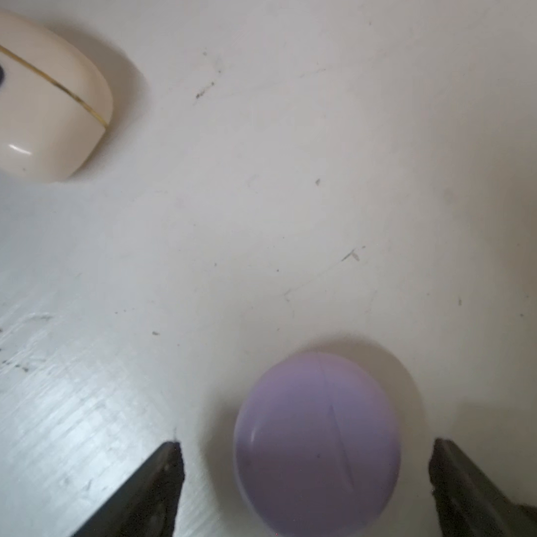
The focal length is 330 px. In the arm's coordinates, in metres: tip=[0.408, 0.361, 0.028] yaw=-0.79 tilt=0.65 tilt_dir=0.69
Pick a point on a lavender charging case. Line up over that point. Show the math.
Lavender charging case: at (320, 461)
Going straight down, the gripper lands at: (302, 461)
Gap right in the picture ≈ 0.005 m
Gap up in the picture ≈ 0.001 m
Picture right, in the arm's axes = (cos(yaw), sin(yaw)) = (cos(-0.79), sin(-0.79)) = (0.704, -0.710)
Picture up, in the arm's axes = (-sin(yaw), cos(yaw)) = (0.710, 0.704)
Move = gap right * picture right + gap up * picture up = 0.005 * (0.704, -0.710) + 0.001 * (0.710, 0.704) = (0.004, -0.003) m
Goal = tip + move = (0.408, 0.361) + (0.004, -0.003) = (0.412, 0.358) m
Length of the move = sqrt(0.004^2 + (-0.003)^2) = 0.005 m
Lined up already (within 0.02 m)? 0.005 < 0.02, so yes
